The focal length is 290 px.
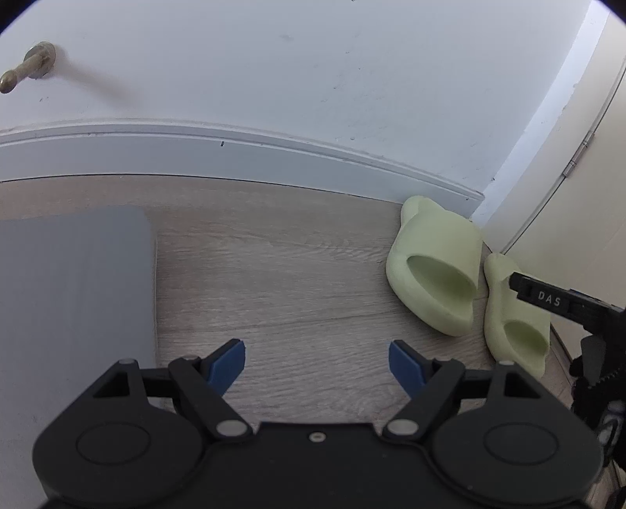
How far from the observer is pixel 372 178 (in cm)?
39.7

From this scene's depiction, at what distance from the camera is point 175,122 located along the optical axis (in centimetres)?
24.9

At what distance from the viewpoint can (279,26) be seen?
0.213 metres

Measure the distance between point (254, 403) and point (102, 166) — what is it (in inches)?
11.29

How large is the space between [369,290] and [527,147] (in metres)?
0.452

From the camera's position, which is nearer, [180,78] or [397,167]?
[180,78]

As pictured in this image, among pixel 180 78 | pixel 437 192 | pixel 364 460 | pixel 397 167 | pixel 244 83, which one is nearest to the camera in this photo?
pixel 364 460

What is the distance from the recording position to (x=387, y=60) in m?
0.274

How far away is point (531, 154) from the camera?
16.14 inches

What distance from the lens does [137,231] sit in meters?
0.198

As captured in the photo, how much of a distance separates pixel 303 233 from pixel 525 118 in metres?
0.485

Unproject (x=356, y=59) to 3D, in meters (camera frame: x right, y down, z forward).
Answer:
(0.042, -0.241, 0.265)

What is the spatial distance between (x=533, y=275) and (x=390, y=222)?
0.299 m

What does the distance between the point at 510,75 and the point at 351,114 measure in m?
0.298

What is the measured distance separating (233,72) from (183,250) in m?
0.189

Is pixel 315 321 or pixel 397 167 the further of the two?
pixel 397 167

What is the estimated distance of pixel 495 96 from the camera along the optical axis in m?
0.343

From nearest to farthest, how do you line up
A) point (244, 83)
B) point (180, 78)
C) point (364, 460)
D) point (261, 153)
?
point (364, 460) → point (180, 78) → point (244, 83) → point (261, 153)

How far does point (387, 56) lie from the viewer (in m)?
0.269

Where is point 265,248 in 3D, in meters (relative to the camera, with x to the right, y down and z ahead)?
(-0.052, -0.022, 0.273)

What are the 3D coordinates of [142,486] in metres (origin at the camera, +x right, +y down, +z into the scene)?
(-0.034, 0.041, 0.036)

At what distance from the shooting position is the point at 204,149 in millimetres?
280

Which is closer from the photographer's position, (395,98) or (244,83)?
(244,83)
